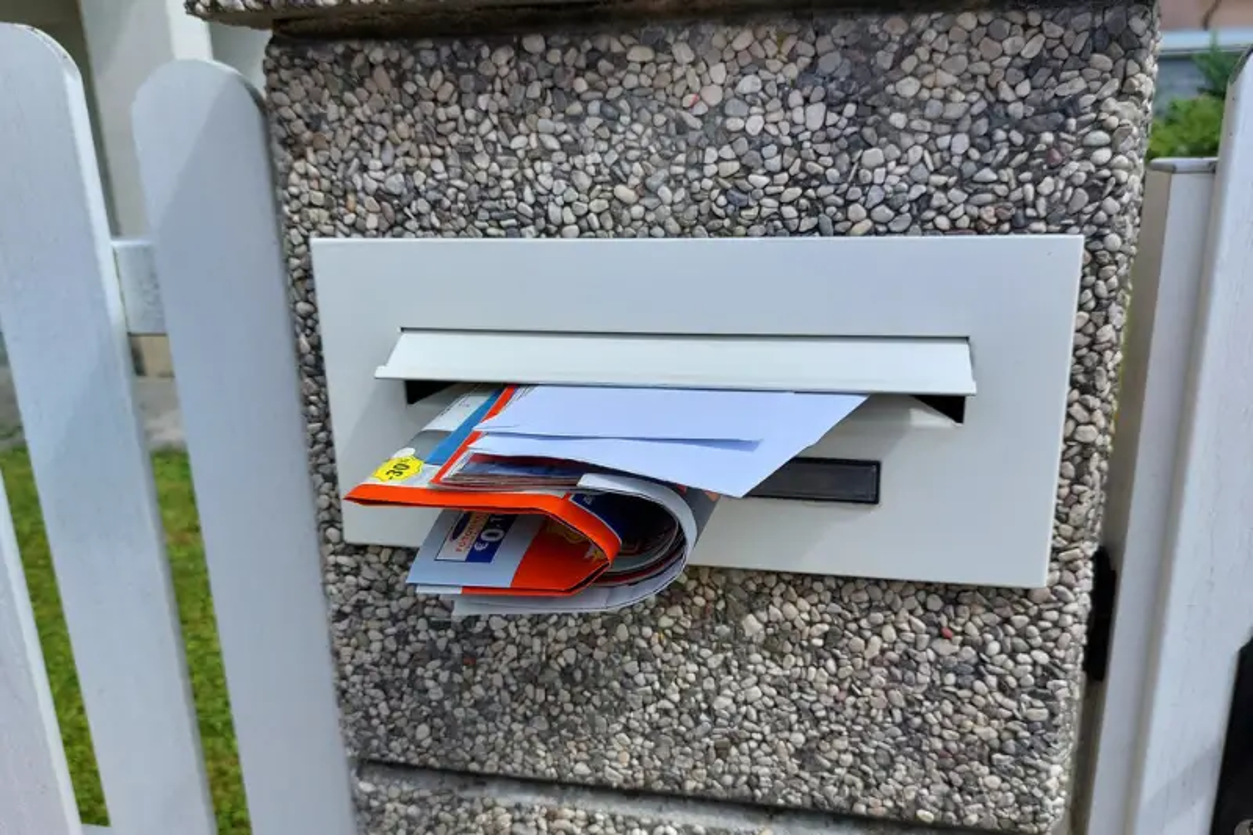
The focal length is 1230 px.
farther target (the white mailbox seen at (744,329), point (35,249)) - point (35,249)
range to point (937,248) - 531 mm
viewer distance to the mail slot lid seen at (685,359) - 557 mm
